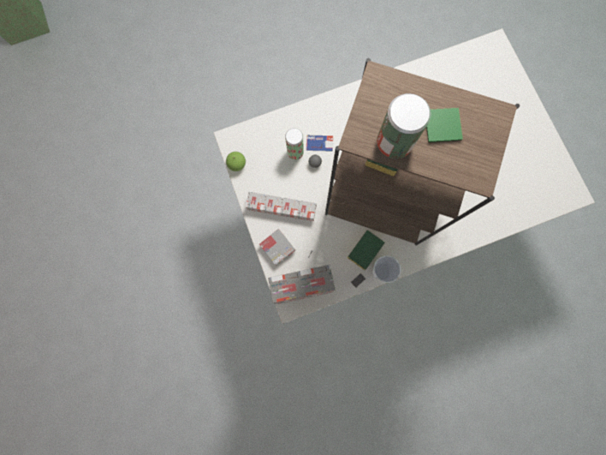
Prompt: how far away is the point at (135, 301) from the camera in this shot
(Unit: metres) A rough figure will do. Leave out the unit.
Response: 2.0

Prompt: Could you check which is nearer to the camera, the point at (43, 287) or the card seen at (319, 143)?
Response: card seen at (319, 143)

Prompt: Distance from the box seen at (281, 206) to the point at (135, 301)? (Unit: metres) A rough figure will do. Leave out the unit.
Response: 1.1

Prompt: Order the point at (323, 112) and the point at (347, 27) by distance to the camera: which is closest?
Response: point at (323, 112)

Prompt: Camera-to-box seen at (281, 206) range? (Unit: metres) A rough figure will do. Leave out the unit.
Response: 1.3

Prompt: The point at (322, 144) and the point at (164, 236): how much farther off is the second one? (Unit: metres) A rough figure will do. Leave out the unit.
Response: 0.7

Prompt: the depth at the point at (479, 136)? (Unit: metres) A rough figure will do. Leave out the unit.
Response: 0.8

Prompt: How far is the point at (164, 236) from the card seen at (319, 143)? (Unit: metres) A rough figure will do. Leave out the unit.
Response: 1.0

